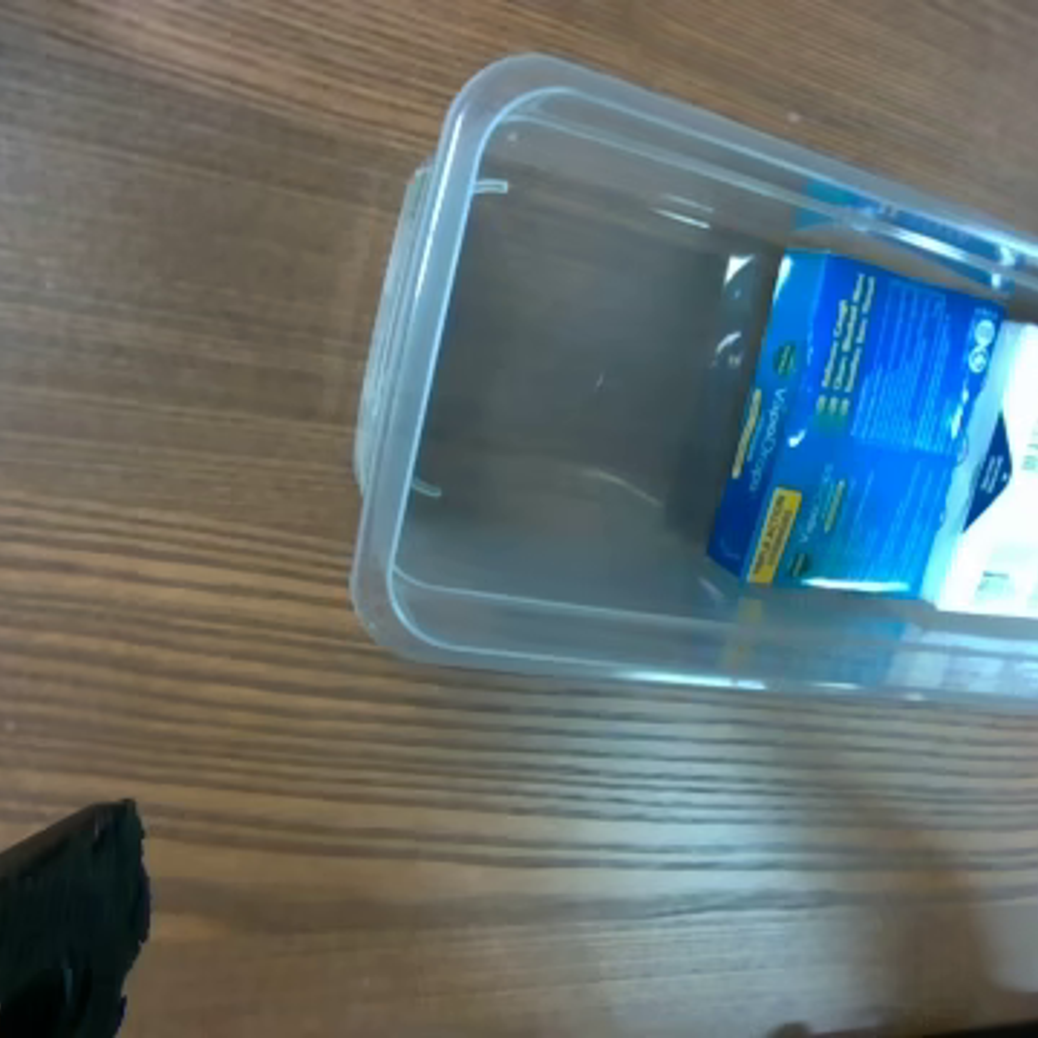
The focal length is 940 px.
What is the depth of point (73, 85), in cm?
23.8
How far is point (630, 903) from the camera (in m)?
0.385
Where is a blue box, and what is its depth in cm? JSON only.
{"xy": [846, 494], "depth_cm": 31.8}
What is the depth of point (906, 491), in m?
0.325
